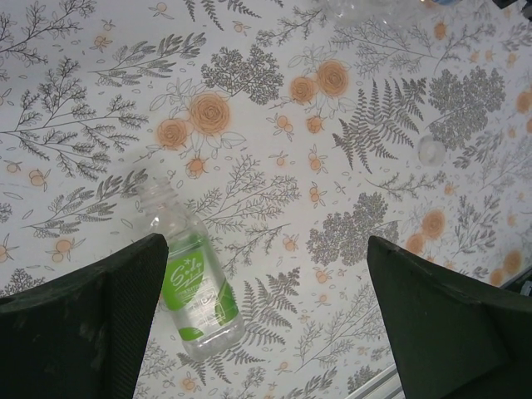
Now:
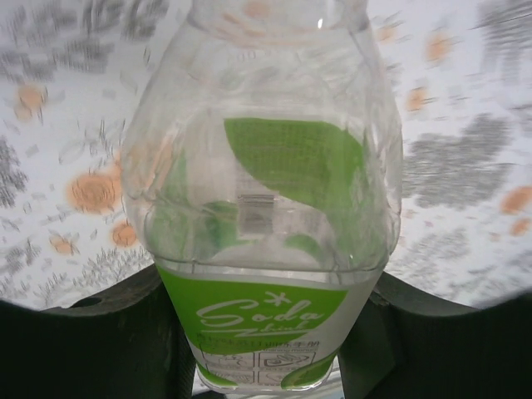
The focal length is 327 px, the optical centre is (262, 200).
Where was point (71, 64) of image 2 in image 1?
[89, 219]
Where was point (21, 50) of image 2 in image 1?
[58, 217]
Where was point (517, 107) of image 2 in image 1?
[381, 184]
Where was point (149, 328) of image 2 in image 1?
on the gripper
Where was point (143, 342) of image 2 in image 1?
on the gripper
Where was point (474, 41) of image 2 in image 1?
[335, 154]
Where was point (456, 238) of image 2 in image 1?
hidden
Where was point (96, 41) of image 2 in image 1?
[104, 202]
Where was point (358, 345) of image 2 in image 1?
on the gripper
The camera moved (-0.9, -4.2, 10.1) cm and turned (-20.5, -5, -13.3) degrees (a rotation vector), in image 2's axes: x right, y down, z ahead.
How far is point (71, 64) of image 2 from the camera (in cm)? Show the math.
Match in image 1: (89, 219)
Lens distortion: small
With the camera's turn undone = (89, 219) rotated by (20.5, 5, 13.3) degrees = (128, 63)
Shift in x = 128 - 71 = 57 px
Pixels from centre = 128 - 262 = -134 px
Depth = (focal length × move right - pixels from centre × move ahead) / shift = (327 × (-0.9) - (-134) × 10.1) / 57 = (-294.3 - (-1353.4)) / 57 = 1059.1 / 57 = 18.6 cm
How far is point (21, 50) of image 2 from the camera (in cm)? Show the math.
Match in image 1: (58, 217)
Lens distortion: small
With the camera's turn undone = (58, 217) rotated by (20.5, 5, 13.3) degrees = (98, 53)
Shift in x = 98 - 21 = 77 px
Pixels from centre = 98 - 262 = -164 px
Depth = (focal length × move right - pixels from centre × move ahead) / shift = (327 × (-0.9) - (-164) × 10.1) / 77 = (-294.3 - (-1656.4)) / 77 = 1362.1 / 77 = 17.7 cm
